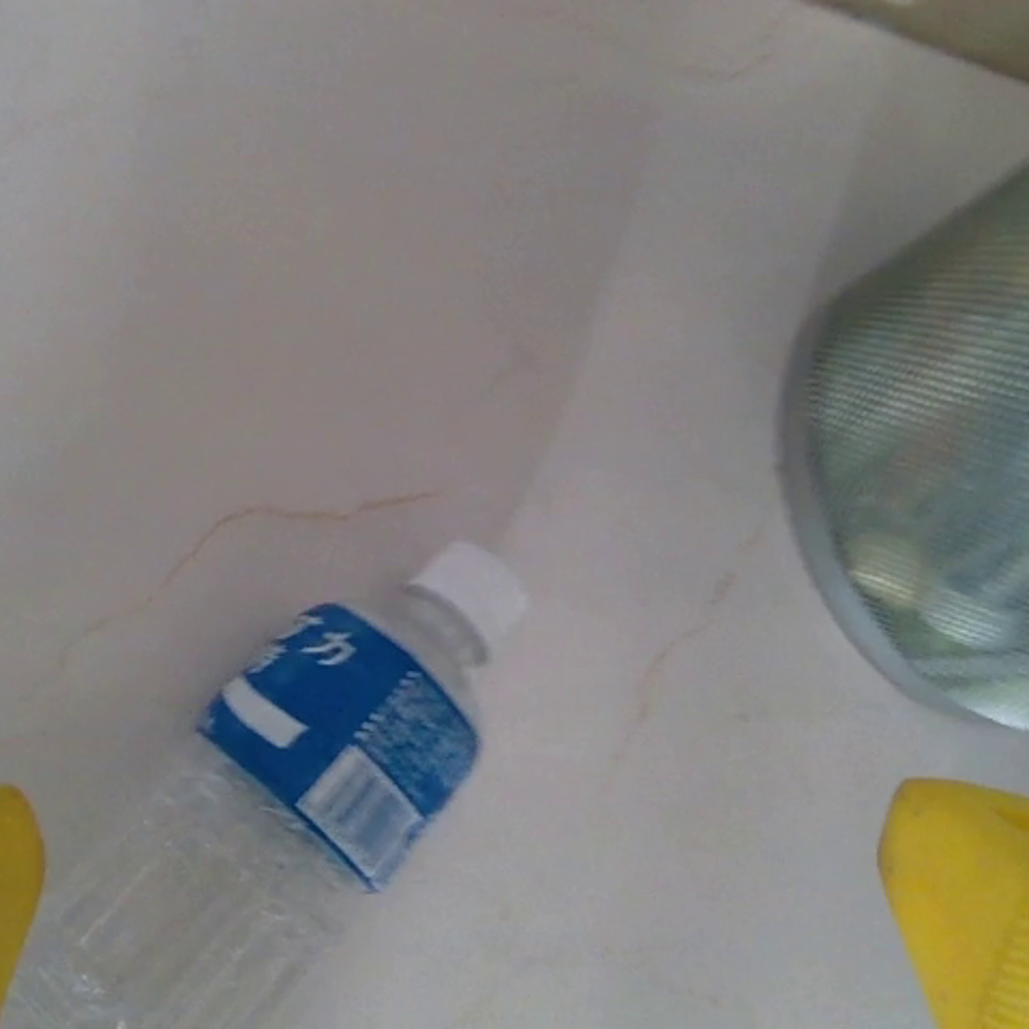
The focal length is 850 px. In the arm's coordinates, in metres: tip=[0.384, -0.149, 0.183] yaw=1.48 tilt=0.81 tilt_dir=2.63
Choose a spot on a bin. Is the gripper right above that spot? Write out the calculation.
Bin: pixel (980, 429)
Going straight down, the gripper lands at: (268, 789)
Offset right in the picture ≈ 0.212 m
Offset up in the picture ≈ 0.104 m
Picture right, in the arm's axes = (cos(yaw), sin(yaw)) = (cos(1.48), sin(1.48)) = (0.091, 0.996)
Picture up, in the arm's axes = (-sin(yaw), cos(yaw)) = (-0.996, 0.091)
Move = offset right × picture right + offset up × picture up = 0.212 × (0.091, 0.996) + 0.104 × (-0.996, 0.091) = (-0.084, 0.221) m
Target = tip + move = (0.384, -0.149) + (-0.084, 0.221) = (0.300, 0.072) m
Distance to move = √((-0.084)² + 0.221²) = 0.236 m
Lined up (within 0.02 m)? 0.236 ≥ 0.02, so no
